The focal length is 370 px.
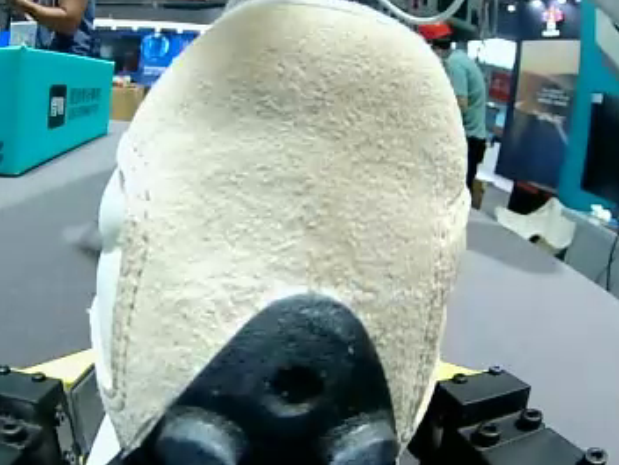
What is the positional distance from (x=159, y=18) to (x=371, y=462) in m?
5.092

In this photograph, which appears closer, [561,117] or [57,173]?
[57,173]

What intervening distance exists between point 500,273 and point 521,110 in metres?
4.269

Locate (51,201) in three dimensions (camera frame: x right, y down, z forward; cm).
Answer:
(-21.8, -2.5, 26.2)

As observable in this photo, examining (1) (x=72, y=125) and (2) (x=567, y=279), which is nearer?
(2) (x=567, y=279)

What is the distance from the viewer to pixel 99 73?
0.505 meters

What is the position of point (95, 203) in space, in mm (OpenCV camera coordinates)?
(-183, -24, 283)

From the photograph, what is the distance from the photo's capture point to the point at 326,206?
5.7 centimetres

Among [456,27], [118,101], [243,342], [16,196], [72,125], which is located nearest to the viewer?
[243,342]

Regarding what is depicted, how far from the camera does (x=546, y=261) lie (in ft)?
1.182

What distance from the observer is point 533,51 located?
3.286 m

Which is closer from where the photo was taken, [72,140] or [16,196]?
[16,196]

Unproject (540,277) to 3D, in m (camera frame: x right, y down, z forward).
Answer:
(0.227, 0.045, 0.312)

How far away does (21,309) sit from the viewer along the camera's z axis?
13.5 cm

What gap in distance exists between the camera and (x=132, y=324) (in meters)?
0.052

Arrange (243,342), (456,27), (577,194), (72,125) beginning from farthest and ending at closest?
(456,27)
(577,194)
(72,125)
(243,342)

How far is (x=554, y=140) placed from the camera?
2.997m

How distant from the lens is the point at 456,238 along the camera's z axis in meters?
0.064

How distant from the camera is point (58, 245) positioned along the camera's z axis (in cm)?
19.9

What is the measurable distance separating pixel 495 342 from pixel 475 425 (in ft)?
0.492

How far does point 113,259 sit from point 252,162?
0.028 meters

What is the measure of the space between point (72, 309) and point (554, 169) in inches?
147.89

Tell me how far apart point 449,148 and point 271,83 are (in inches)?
1.31
